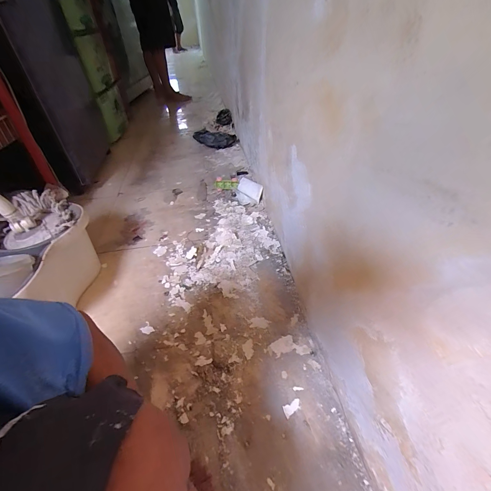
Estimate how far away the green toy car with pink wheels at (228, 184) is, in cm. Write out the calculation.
Edges: (214, 183), (238, 183)
Actual size ≈ 10.2 cm
Apparent size = 238 − 214 = 24 px
Focal length ≈ 270 px
Distance from the camera = focal length × actual size / apparent size = 270 × 10.2 / 24 = 114.8 cm
